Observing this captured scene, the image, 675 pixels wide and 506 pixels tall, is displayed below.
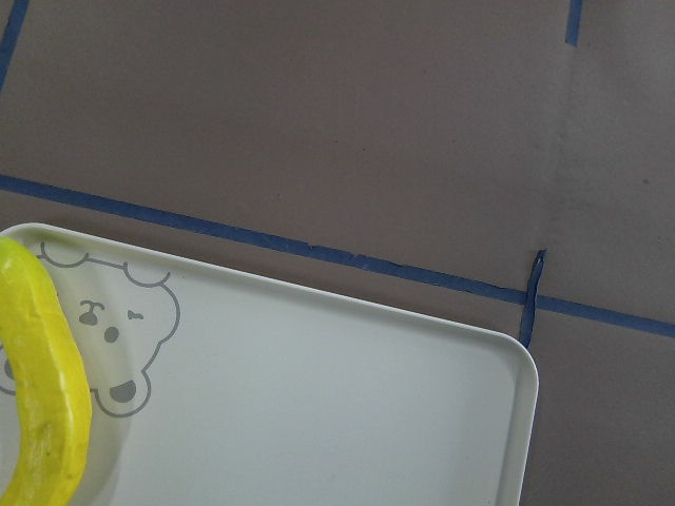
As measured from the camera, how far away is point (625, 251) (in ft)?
1.228

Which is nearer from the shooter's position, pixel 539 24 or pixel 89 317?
pixel 89 317

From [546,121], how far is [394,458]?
275 mm

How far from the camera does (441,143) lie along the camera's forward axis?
1.206ft

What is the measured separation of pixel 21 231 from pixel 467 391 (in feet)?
1.046

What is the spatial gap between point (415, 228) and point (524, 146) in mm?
109

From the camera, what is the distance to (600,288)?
0.369 m

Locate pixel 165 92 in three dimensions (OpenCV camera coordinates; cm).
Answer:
(-12.3, -11.6, 34.9)

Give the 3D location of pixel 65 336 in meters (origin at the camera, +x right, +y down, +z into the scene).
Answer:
(-0.169, 0.050, 0.304)

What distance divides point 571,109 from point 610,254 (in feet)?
0.384

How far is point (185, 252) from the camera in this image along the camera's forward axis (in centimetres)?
33.7

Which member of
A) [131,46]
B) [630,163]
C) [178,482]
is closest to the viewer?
[178,482]

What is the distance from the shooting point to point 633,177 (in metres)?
0.382

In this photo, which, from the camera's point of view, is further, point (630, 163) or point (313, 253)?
point (630, 163)

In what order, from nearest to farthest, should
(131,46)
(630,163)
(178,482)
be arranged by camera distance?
(178,482)
(131,46)
(630,163)

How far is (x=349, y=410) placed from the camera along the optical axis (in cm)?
33.6

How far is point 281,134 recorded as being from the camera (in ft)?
1.164

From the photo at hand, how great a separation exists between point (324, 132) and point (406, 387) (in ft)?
0.629

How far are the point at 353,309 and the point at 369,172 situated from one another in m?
0.101

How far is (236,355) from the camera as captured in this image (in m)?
0.332

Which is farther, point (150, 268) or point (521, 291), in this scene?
point (521, 291)

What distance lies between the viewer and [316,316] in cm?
34.0

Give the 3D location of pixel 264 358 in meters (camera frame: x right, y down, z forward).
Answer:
(-0.050, 0.070, 0.333)
